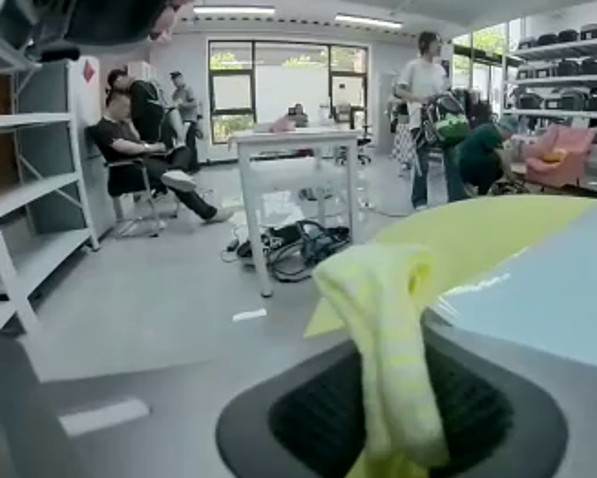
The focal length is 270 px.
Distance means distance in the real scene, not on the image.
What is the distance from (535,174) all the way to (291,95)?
15.466 feet

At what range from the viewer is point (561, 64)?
1782mm

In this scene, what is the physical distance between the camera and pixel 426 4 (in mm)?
3032

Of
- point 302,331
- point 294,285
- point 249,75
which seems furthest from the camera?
point 249,75

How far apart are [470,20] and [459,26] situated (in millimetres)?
254

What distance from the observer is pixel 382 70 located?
15.502 feet

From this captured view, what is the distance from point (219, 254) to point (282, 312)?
792 millimetres

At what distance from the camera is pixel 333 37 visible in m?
4.621

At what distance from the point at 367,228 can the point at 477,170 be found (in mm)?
1206

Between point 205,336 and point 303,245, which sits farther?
point 303,245

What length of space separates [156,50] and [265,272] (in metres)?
5.472

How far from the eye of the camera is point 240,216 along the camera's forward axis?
2.639 meters

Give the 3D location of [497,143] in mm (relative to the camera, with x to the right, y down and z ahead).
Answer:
(1683, -806, 1855)

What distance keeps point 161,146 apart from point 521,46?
4387 millimetres

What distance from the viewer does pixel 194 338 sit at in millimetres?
1260

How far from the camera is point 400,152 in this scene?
11.041 ft

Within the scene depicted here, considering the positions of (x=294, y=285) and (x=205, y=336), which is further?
(x=294, y=285)

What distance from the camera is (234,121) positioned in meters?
5.386

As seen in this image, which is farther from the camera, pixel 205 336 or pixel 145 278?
pixel 145 278

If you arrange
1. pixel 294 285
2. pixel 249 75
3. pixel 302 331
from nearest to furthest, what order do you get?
pixel 302 331 < pixel 294 285 < pixel 249 75

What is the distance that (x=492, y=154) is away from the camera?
1931 millimetres

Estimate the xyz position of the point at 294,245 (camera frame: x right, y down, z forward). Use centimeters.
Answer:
(-2.2, 3.8, 167.3)

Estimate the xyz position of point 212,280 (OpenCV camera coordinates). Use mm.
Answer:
(-497, 239, 1687)
